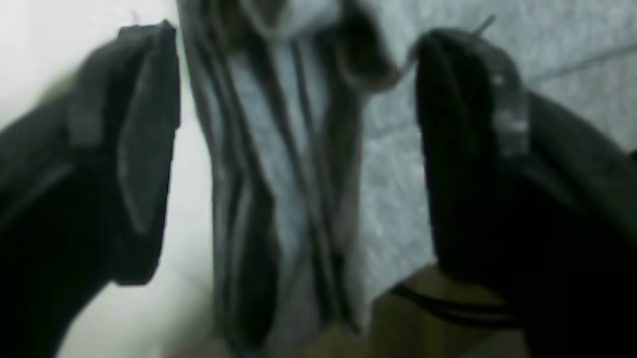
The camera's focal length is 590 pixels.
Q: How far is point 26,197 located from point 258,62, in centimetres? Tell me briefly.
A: Close to 5.9 cm.
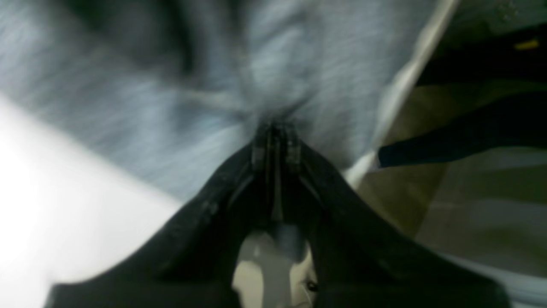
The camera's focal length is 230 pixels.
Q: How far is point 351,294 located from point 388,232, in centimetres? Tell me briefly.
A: Close to 2.4 cm.
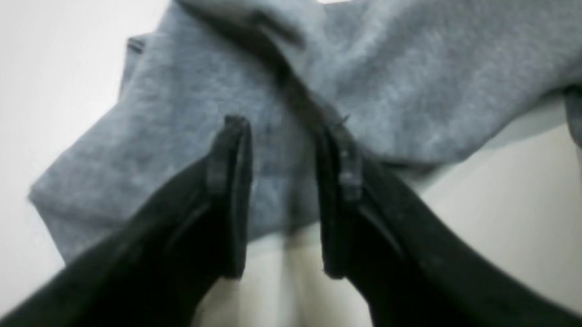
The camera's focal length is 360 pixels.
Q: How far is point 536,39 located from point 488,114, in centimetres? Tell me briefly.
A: Close to 5.1 cm.
